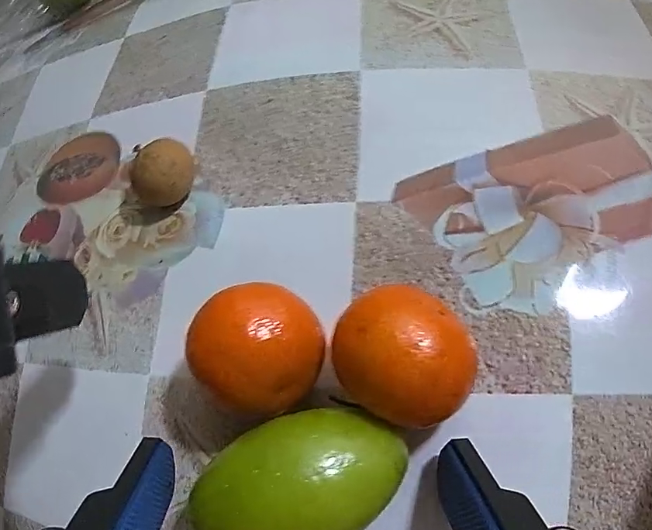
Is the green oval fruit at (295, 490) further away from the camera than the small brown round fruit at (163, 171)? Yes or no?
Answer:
No
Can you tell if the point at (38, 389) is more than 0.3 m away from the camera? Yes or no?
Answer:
No
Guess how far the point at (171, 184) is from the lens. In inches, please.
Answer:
6.3 in
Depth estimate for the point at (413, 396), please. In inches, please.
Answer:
4.0 in
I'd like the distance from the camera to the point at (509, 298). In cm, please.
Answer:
13.4 cm
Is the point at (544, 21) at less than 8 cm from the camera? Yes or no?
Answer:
No
